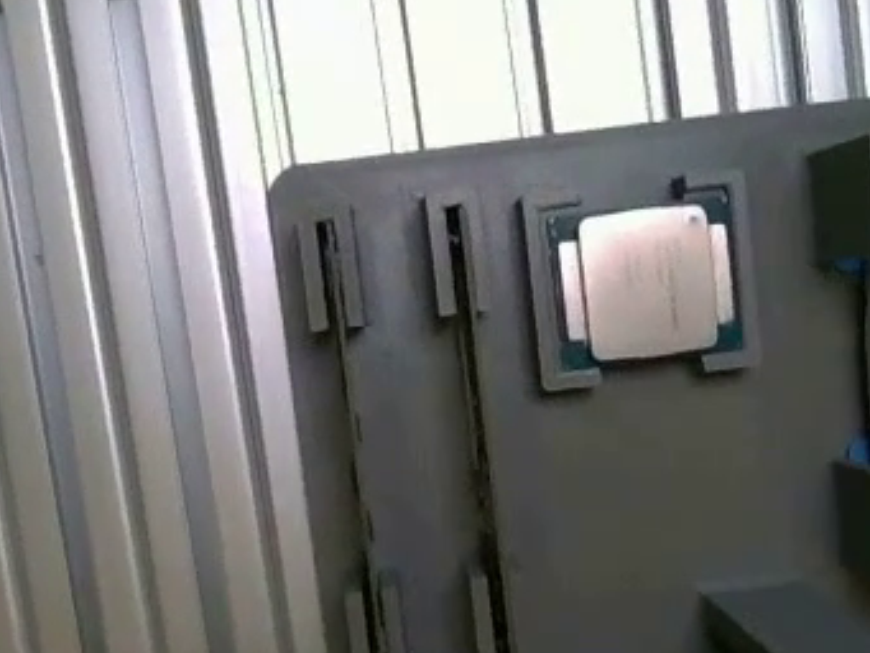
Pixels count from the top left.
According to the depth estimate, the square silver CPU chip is 29cm from the camera.
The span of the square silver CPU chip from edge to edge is 4cm.
